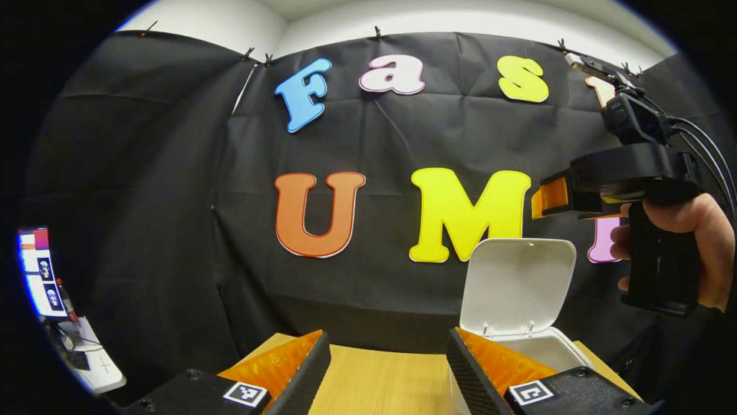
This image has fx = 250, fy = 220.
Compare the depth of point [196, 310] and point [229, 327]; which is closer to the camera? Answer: point [196, 310]
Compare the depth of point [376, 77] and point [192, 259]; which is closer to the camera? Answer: point [192, 259]
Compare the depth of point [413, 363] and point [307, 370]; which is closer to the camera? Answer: point [307, 370]
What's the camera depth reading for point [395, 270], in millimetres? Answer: 618
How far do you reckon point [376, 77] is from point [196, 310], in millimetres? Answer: 1001
